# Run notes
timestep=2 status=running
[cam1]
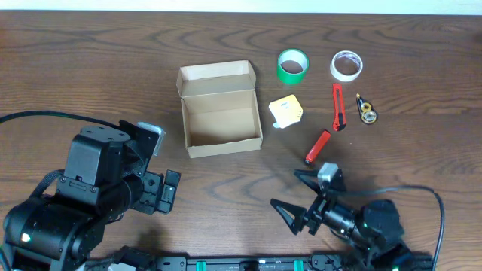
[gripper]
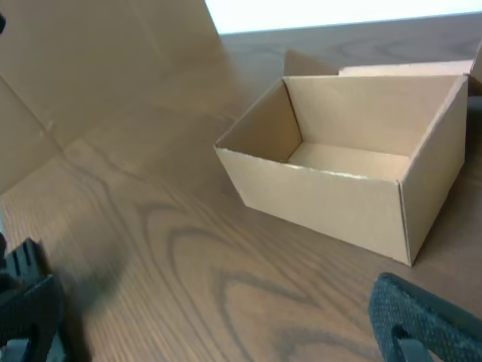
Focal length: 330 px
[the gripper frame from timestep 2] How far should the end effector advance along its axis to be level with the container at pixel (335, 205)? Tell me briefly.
It's 17.2 cm.
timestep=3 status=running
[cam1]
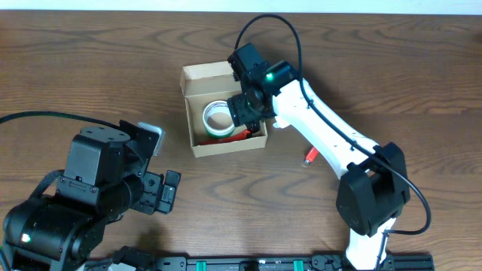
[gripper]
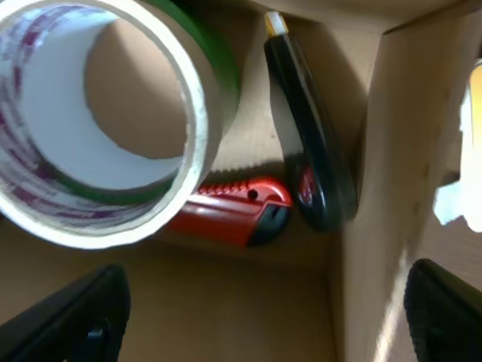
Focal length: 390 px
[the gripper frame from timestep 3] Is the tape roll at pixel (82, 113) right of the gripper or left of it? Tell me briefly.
The answer is left.
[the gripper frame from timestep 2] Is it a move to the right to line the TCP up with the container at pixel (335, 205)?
Yes.
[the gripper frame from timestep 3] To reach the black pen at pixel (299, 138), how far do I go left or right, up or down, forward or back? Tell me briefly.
Should be 1.3 cm right, 0.7 cm up and 7.8 cm forward.
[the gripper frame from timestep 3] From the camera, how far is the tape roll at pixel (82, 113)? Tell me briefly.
I'd estimate 19.8 cm.
